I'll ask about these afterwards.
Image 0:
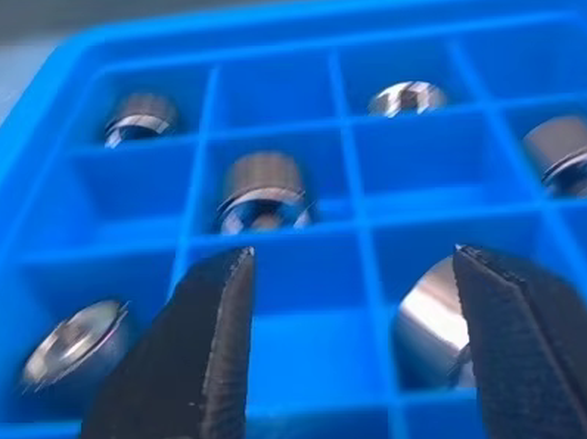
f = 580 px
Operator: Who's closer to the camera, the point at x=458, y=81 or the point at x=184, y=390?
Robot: The point at x=184, y=390.
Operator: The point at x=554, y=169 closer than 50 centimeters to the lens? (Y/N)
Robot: Y.
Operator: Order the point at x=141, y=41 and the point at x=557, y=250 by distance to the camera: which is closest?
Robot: The point at x=557, y=250.
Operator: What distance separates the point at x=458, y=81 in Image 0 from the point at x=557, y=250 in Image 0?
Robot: 10.6 centimeters.
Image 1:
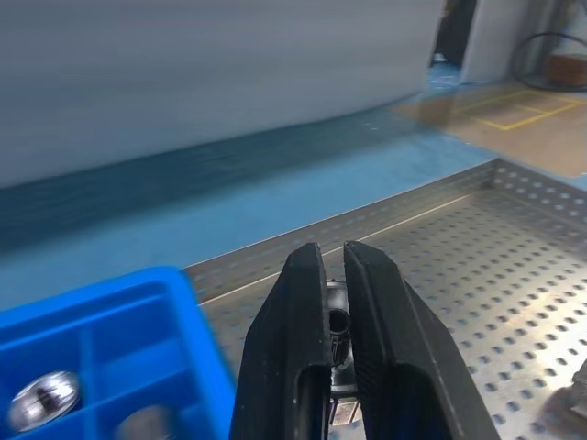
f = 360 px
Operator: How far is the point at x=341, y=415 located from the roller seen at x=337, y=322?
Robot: 2.5 centimeters.
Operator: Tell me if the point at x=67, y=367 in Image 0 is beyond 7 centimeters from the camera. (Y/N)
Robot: Y.
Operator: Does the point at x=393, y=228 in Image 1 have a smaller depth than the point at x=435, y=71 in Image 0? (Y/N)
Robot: N.
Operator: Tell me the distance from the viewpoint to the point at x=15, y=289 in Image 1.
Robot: 30.5 centimeters.
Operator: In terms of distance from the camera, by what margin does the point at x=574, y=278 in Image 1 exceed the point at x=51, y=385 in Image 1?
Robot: 12.2 centimeters.
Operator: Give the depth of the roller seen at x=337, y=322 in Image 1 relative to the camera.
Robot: 9.1 centimeters.
